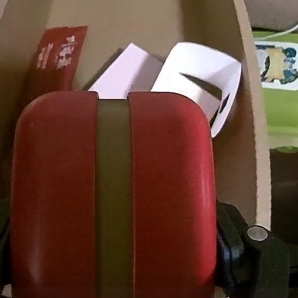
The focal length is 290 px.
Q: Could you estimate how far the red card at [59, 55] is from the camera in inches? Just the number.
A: 12.1
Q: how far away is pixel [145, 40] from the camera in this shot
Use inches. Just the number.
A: 13.9
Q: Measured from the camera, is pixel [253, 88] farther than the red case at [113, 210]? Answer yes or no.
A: yes
